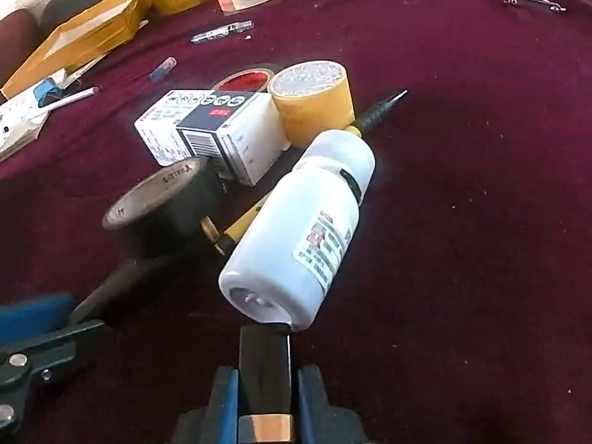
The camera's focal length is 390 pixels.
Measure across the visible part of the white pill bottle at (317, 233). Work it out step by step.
Physical size ~ 3.2 cm
Edges: (263, 206), (347, 248)
Apparent size = sqrt((347 - 263)**2 + (248 - 206)**2) = 94 px
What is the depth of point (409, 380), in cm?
11.6
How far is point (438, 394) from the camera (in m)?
0.110
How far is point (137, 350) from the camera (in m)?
0.156
